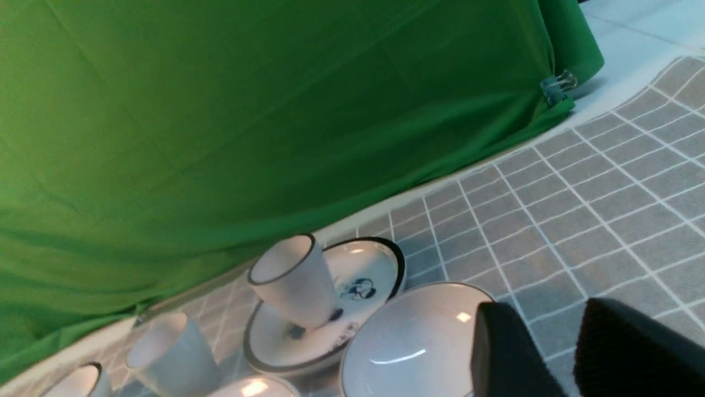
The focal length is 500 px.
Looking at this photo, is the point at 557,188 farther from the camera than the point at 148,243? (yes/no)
No

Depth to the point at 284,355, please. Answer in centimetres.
About 50.1 cm

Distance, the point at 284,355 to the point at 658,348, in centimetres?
About 44.6 cm

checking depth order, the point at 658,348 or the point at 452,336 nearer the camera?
The point at 658,348

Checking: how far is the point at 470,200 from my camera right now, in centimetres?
About 58.8 cm

